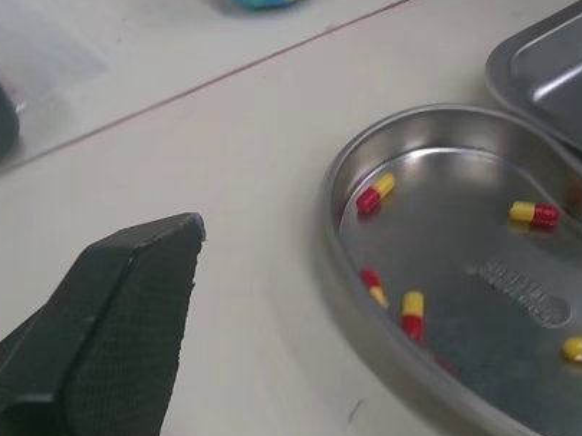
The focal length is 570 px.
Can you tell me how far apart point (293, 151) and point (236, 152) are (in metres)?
0.028

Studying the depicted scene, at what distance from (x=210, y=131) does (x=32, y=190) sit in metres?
0.086

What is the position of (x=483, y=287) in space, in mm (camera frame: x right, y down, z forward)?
(73, 27, 210)

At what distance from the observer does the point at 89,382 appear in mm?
65

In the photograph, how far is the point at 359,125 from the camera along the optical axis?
0.276 metres

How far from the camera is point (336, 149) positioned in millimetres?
266

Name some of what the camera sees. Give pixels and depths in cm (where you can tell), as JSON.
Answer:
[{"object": "pale table", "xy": [174, 207]}, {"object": "steel kidney dish", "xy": [335, 195], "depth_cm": 22.4}]

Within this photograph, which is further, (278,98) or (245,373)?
(278,98)

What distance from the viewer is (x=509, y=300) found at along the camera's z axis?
204 mm

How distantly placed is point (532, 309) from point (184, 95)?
210mm

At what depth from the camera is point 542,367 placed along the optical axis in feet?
0.604

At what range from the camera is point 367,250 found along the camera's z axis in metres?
0.225

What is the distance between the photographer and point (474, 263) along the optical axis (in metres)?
0.217

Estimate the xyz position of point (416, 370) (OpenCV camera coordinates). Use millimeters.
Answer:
(38, 46, 169)

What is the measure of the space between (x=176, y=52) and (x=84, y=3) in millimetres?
108

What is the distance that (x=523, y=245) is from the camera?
0.219 metres

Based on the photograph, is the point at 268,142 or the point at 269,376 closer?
the point at 269,376

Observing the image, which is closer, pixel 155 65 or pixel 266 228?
pixel 266 228
